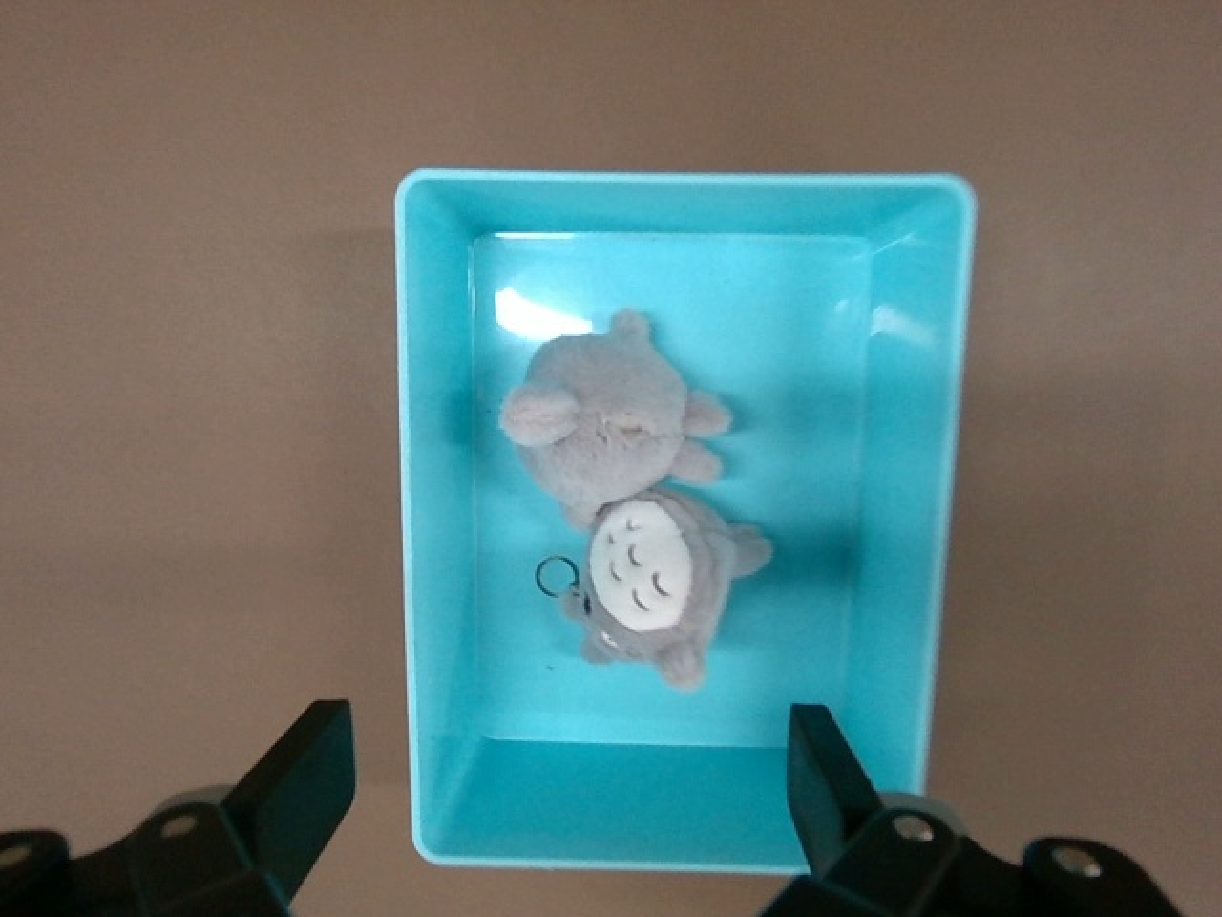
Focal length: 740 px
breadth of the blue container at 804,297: 24.5 centimeters
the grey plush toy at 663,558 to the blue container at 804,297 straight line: 16.8 centimeters
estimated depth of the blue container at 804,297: 41.0 centimeters
